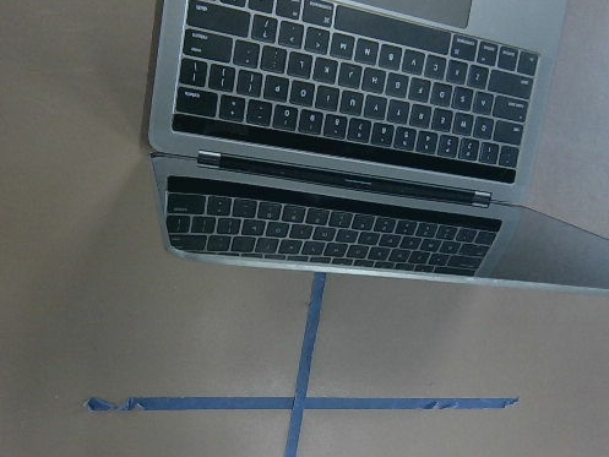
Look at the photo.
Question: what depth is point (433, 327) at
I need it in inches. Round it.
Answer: Point (433, 327) sits about 19 inches away.

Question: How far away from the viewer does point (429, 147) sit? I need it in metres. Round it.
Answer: Roughly 0.44 metres.

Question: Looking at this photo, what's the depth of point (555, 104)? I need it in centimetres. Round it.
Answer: Roughly 48 centimetres from the viewpoint.

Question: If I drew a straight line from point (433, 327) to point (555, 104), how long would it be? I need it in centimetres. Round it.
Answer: Close to 21 centimetres.

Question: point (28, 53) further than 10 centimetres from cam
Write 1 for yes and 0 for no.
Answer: 1

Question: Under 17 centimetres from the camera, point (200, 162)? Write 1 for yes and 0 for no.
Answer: 0

